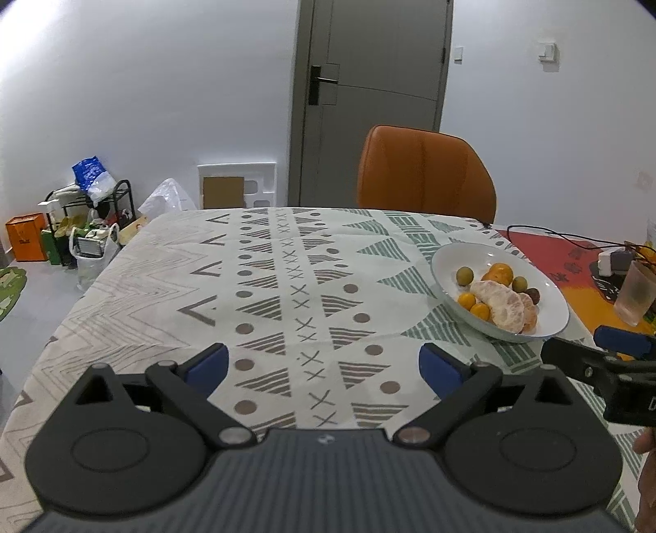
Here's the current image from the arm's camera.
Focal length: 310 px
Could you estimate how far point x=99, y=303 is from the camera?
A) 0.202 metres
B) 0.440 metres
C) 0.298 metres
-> C) 0.298 metres
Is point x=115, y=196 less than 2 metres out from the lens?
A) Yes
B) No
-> A) Yes
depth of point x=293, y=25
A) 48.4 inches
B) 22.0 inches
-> A) 48.4 inches
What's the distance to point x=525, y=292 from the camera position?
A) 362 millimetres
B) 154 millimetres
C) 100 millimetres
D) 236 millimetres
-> A) 362 millimetres
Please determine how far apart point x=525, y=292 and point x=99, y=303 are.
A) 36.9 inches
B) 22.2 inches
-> B) 22.2 inches
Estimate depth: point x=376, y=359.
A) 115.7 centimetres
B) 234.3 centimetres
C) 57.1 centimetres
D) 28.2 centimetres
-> D) 28.2 centimetres
